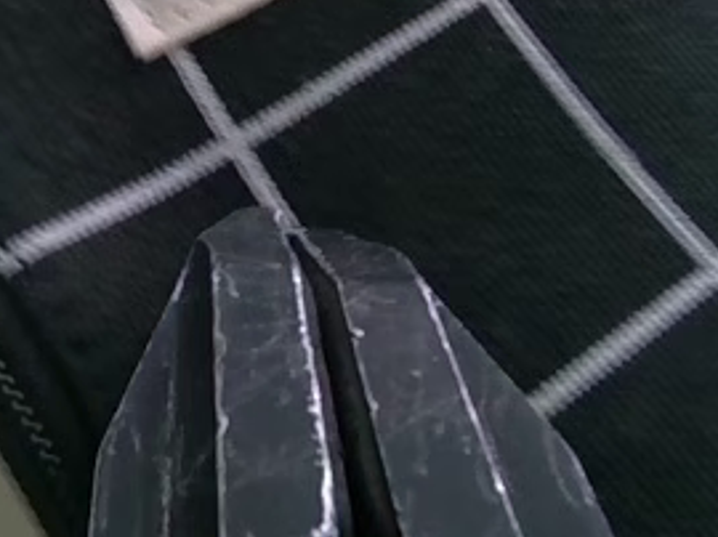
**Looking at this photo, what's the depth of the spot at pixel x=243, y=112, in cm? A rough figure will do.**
11 cm.

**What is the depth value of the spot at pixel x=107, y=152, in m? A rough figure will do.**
0.10 m.

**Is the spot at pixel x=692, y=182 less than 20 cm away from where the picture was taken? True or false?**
True.

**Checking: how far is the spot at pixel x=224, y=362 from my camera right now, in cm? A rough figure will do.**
7 cm.

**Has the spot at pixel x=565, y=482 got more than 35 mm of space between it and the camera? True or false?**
True.

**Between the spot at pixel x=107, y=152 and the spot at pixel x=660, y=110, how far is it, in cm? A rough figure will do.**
6 cm.

